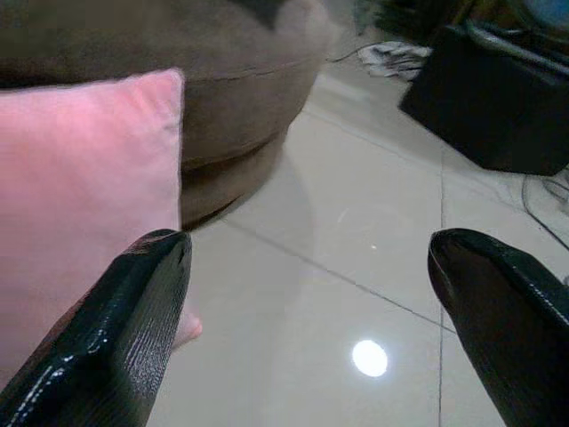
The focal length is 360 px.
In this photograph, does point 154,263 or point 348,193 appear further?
point 348,193

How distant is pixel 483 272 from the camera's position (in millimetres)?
79

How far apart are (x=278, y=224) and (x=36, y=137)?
0.531 meters

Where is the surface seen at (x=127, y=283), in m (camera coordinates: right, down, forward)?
(-0.029, 0.014, 0.068)

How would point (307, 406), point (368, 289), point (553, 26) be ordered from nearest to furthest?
point (307, 406) < point (368, 289) < point (553, 26)

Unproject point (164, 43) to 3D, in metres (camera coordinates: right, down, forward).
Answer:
(-0.123, -0.173, 0.376)

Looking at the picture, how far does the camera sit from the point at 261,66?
47.5 cm

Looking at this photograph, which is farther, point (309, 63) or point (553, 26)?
point (553, 26)

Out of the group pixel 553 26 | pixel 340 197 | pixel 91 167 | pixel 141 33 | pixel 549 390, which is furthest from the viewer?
pixel 553 26

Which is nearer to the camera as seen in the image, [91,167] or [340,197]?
[91,167]

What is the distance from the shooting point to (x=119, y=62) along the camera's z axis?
0.356 metres

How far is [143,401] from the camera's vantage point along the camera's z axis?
0.073m

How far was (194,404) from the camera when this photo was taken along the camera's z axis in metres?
0.484

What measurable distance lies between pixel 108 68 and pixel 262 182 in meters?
0.500

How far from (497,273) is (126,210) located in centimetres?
32.6

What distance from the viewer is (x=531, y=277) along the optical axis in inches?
2.71

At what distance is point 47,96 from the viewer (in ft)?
0.945

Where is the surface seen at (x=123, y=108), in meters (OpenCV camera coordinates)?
(-0.138, -0.088, 0.315)

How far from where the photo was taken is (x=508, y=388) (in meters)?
0.074

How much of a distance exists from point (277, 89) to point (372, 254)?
433 mm

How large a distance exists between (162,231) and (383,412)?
597 mm

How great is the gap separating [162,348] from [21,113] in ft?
0.918

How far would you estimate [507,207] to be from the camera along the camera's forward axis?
1.088 m
